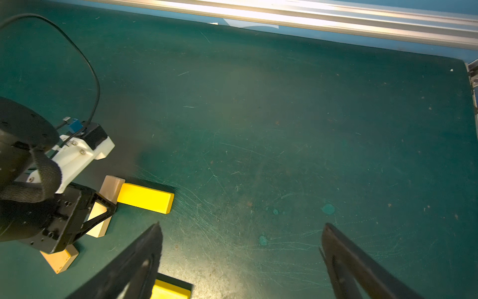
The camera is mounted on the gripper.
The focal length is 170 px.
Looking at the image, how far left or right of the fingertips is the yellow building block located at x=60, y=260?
Left: 28.6 cm.

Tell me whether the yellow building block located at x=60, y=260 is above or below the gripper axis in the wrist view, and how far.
Down: 18.6 cm.

